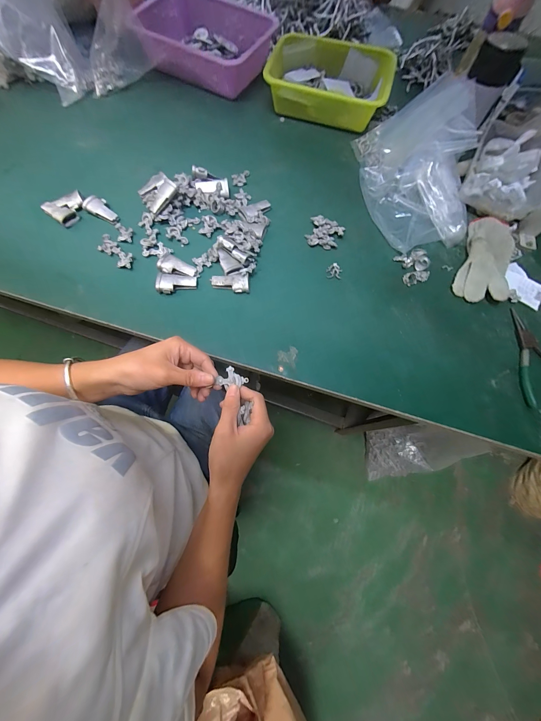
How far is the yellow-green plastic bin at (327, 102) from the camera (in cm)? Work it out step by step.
Edge pixels: (264, 66), (390, 95)
Actual span ≈ 28.9 cm
Apparent span = √((390 - 264)² + (95 - 66)²) = 129 px
Focal length ≈ 260 px
Depth = focal length × actual span / apparent span = 260 × 28.9 / 129 = 58.2 cm
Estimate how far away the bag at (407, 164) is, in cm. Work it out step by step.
Edge pixels: (447, 73), (447, 247)
Actual span ≈ 32.7 cm
Apparent span = 247 - 73 = 174 px
Depth = focal length × actual span / apparent span = 260 × 32.7 / 174 = 48.9 cm
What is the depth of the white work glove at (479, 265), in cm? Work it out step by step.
Edge pixels: (482, 217), (482, 300)
Actual span ≈ 15.1 cm
Apparent span = 300 - 217 = 83 px
Depth = focal length × actual span / apparent span = 260 × 15.1 / 83 = 47.3 cm
